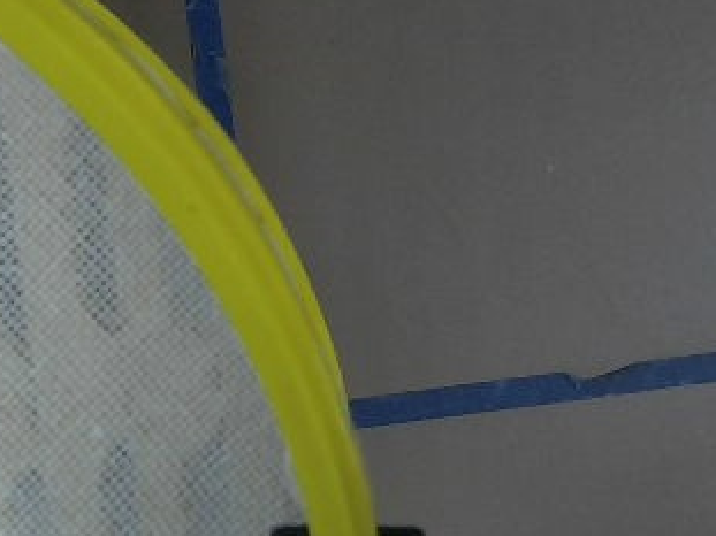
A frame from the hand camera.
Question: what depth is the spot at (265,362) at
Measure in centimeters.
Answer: 12.6

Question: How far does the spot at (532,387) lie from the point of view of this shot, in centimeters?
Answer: 35.5

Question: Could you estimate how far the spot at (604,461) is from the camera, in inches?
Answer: 14.3

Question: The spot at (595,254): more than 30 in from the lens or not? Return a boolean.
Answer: False

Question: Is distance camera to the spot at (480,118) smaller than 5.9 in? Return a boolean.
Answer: False

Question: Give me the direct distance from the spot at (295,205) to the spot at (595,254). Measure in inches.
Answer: 3.8

